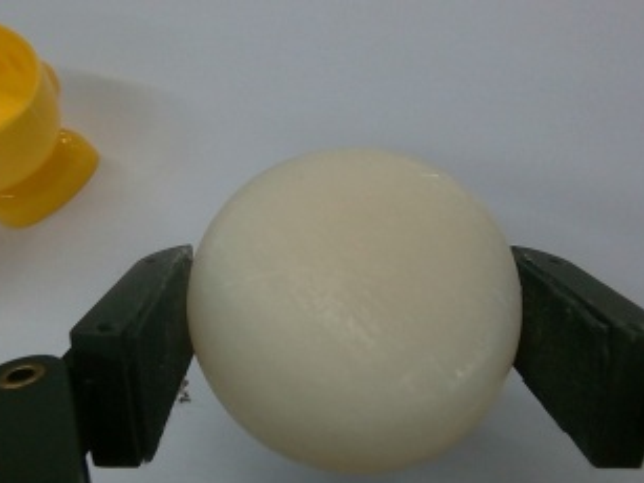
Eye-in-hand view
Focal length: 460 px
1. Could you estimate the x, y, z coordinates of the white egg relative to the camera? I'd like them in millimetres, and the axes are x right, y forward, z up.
(7, 80, -6)
